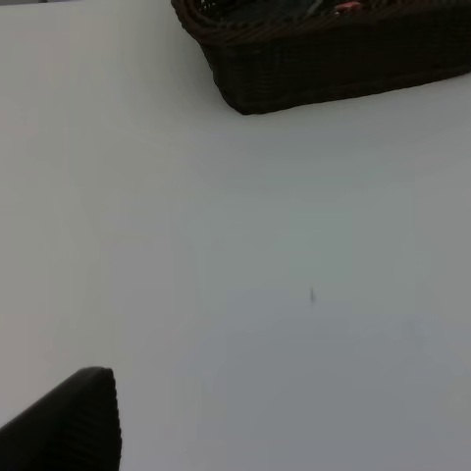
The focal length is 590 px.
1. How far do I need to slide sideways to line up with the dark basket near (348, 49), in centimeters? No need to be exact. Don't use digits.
Right four centimetres.
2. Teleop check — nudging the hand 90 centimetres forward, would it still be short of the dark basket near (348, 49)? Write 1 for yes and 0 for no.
0
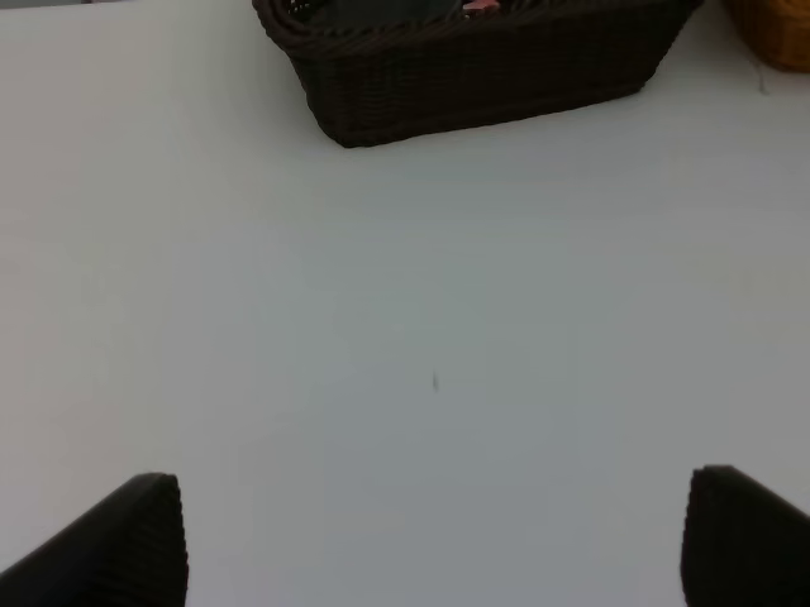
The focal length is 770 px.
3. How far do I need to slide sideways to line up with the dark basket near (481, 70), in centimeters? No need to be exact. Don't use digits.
Right four centimetres.
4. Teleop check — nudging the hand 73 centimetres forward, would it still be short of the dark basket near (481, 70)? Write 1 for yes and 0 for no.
0
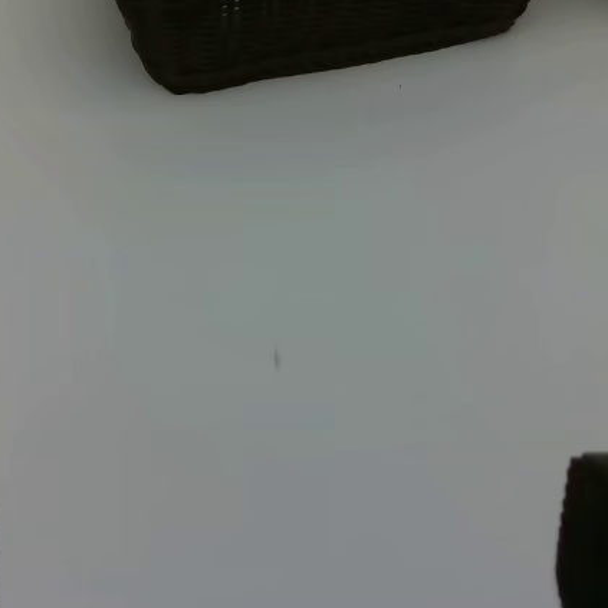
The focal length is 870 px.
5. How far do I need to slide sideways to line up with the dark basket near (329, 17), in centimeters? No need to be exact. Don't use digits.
Right four centimetres.
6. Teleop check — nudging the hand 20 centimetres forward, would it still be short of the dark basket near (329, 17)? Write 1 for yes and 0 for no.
1
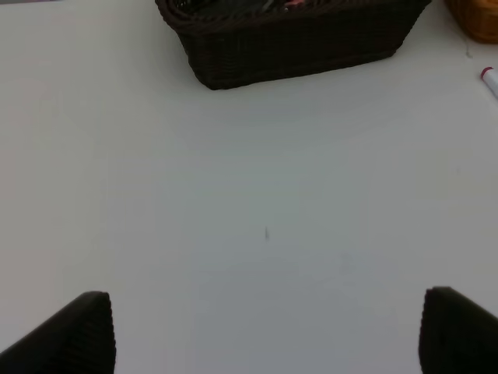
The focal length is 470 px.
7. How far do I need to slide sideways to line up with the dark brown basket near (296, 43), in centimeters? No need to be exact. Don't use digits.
Right four centimetres.
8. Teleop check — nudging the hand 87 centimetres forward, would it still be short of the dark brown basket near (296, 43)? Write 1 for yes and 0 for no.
0
